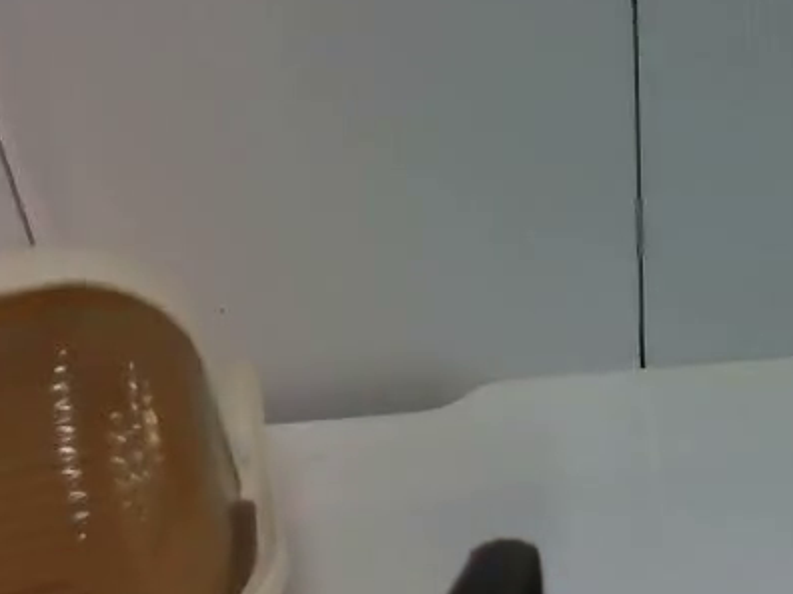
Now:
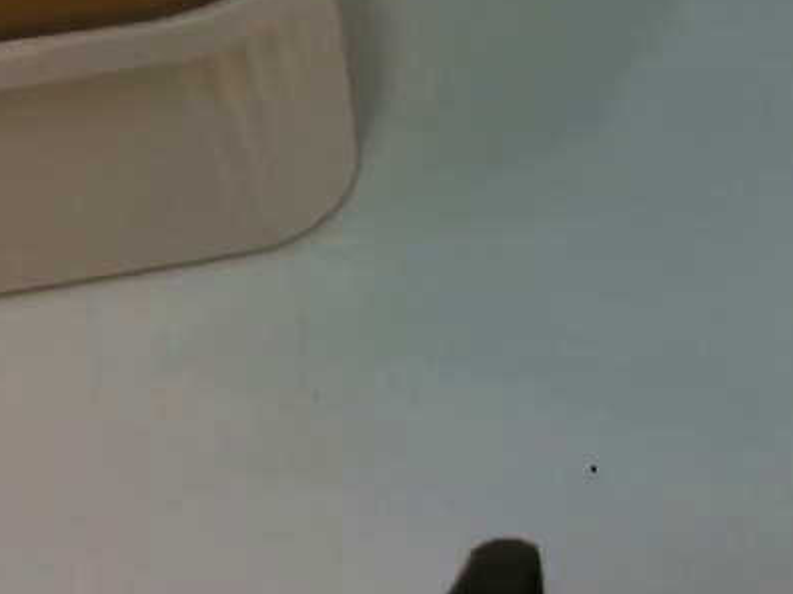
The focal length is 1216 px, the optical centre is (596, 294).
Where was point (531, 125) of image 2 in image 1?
out of view
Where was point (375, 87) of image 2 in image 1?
out of view
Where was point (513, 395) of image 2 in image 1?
out of view
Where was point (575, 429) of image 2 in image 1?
out of view
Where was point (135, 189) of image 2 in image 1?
out of view
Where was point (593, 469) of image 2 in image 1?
out of view
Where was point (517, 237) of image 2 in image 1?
out of view
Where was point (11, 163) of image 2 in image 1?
out of view
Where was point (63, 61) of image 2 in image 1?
out of view
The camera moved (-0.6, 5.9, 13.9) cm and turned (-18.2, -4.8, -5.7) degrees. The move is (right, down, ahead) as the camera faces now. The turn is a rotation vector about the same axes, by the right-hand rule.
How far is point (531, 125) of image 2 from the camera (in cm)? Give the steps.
Same point in image 1: out of view, so can't triangulate
Estimated depth: about 56.8 cm
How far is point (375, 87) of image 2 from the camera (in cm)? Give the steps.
Same point in image 1: out of view, so can't triangulate
Estimated depth: about 58.7 cm
